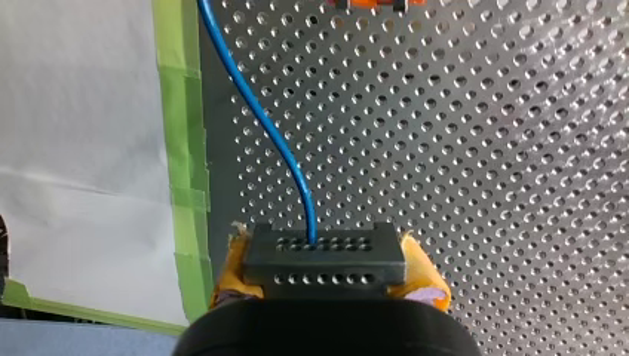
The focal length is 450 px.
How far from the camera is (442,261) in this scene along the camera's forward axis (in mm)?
449

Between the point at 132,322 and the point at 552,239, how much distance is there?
528mm

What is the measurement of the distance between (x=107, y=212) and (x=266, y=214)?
0.194 m

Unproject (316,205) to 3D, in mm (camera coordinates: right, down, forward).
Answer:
(0, 15, 444)

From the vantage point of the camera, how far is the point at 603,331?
17.86 inches

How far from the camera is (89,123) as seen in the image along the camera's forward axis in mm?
457

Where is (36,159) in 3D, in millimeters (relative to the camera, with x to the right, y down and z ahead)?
(-317, -35, 507)

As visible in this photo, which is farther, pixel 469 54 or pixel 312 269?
pixel 469 54

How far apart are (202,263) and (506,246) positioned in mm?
327

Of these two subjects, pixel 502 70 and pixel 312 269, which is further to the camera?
pixel 502 70

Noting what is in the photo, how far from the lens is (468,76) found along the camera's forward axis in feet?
1.155

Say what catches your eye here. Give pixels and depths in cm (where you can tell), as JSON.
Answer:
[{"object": "black connector", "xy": [324, 248], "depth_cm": 12.6}, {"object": "blue cable", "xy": [255, 111]}]

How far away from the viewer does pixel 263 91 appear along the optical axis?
39.3 centimetres

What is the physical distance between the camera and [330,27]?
0.354m

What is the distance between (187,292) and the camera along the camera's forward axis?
0.549 meters

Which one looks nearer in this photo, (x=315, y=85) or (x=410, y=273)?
(x=410, y=273)

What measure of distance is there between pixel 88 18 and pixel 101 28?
1.4 centimetres

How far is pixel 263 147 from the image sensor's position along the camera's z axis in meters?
0.421
